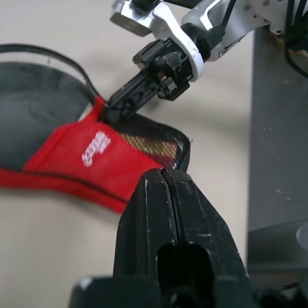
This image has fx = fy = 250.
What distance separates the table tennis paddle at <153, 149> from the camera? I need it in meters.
0.261 m
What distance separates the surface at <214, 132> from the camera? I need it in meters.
0.315 m
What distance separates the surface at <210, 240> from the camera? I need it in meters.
0.061 m
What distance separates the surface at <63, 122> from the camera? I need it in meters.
0.262 m
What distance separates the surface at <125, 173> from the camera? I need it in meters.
0.230 m
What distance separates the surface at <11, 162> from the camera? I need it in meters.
0.213 m
